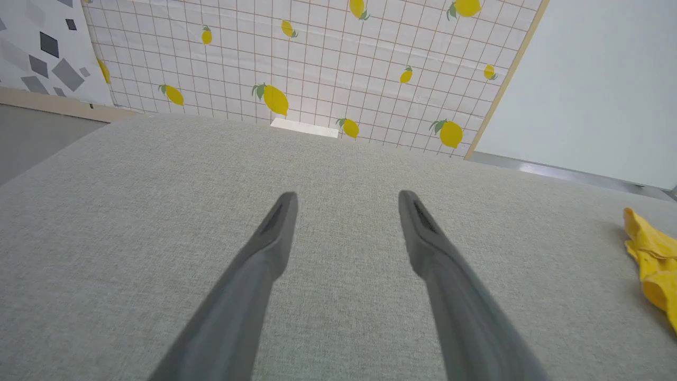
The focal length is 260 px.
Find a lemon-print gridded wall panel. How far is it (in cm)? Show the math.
Location: (317, 63)
Edges: (111, 79), (509, 79)
Apparent size = 509 - 111 = 398 px
Real size ≈ 123.6 cm
Depth = focal length × real size / apparent size = 260 × 123.6 / 398 = 80.7 cm
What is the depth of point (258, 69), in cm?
76.2
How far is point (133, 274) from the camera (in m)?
0.16
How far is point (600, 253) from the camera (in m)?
0.24
